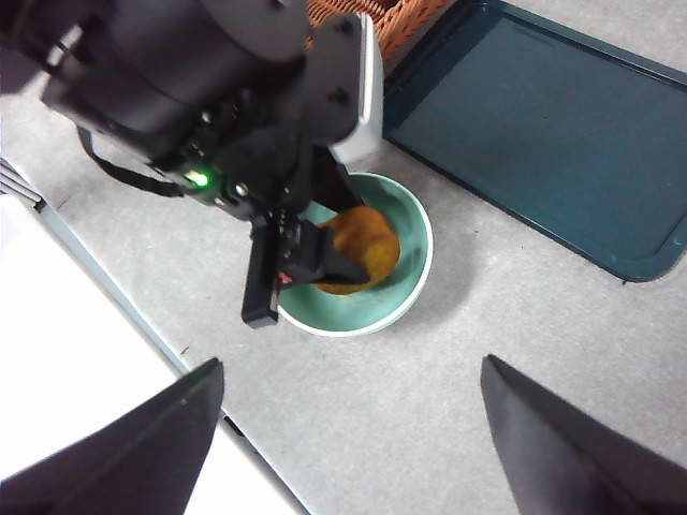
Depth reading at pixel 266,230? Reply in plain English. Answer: The camera sees pixel 266,230 at a depth of 9.9 in.
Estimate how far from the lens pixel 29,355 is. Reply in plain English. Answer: Measured from the camera, pixel 29,355 is 16.9 in away.
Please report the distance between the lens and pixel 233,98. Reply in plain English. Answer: Pixel 233,98 is at a depth of 7.9 in.
